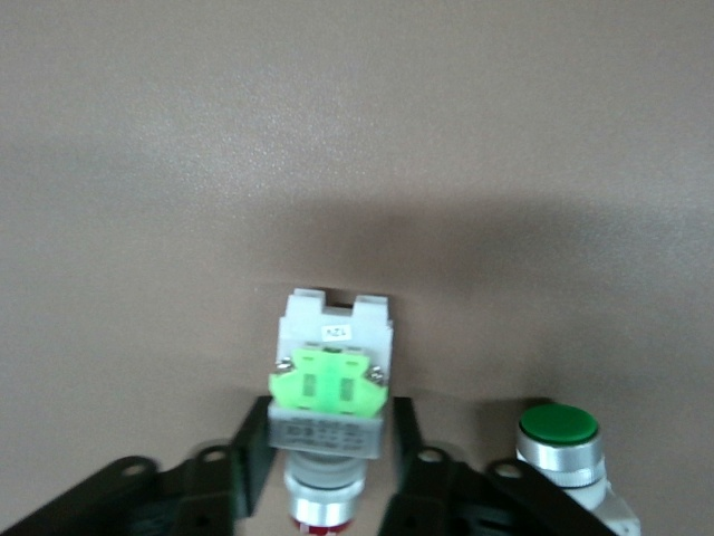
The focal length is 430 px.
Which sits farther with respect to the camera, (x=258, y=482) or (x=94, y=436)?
(x=94, y=436)

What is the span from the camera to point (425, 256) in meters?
0.153

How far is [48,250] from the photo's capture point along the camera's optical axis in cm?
16.1

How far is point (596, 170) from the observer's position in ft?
0.474

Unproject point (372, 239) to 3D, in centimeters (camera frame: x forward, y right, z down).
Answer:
(15.3, 0.4, -1.2)

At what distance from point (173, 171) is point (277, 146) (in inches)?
1.52

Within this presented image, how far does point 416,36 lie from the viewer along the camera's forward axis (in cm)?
14.1

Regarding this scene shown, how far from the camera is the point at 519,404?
16.1cm

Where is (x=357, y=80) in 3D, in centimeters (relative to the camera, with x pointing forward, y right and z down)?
(14.4, -0.1, -6.4)

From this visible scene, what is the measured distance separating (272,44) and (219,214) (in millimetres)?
61

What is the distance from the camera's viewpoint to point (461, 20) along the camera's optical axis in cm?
13.9

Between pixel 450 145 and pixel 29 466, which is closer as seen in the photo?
pixel 450 145

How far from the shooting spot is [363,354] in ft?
0.468

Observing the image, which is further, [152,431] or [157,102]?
[152,431]

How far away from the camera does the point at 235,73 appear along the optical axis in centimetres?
14.6

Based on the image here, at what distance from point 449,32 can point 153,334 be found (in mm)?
150

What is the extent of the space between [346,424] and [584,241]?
0.334 ft
